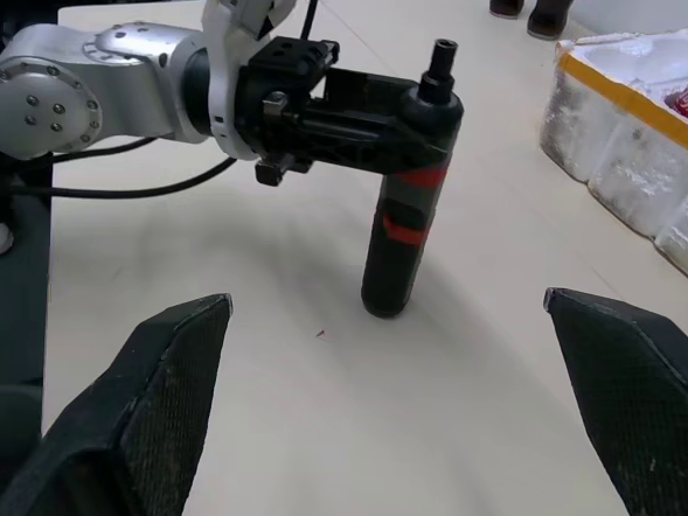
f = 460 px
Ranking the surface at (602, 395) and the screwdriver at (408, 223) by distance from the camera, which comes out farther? The screwdriver at (408, 223)
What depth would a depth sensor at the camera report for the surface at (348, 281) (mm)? 336 millimeters
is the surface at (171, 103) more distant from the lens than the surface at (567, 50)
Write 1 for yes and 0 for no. 0
